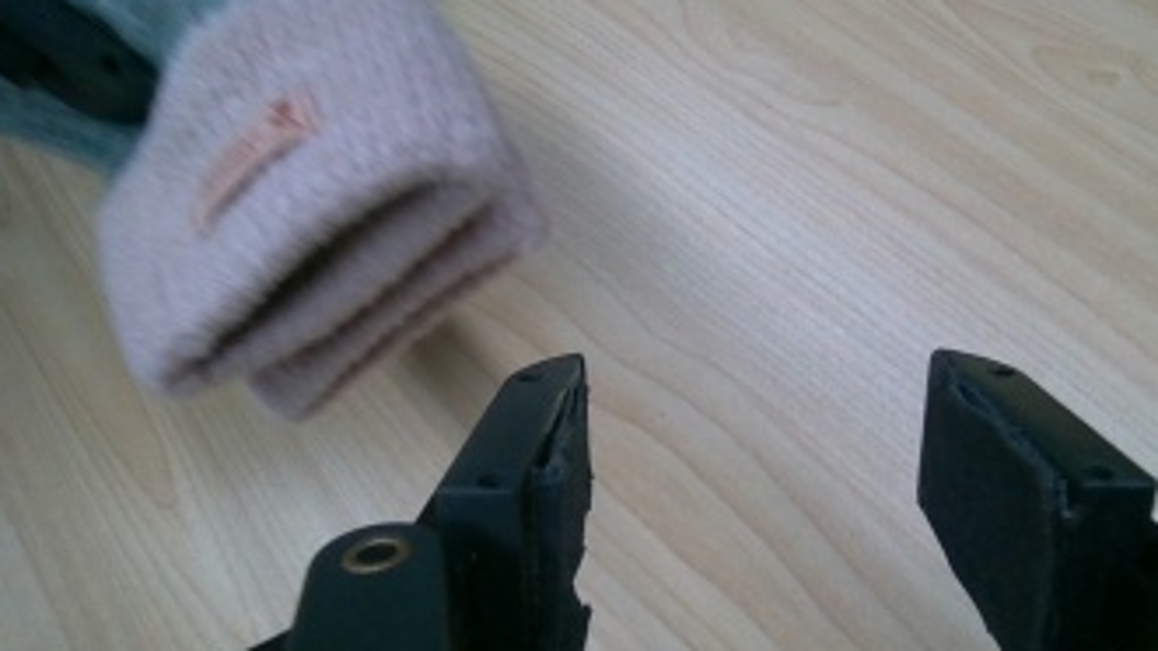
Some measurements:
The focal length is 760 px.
the pink cuff at <302, 183> grip opening = 81 mm
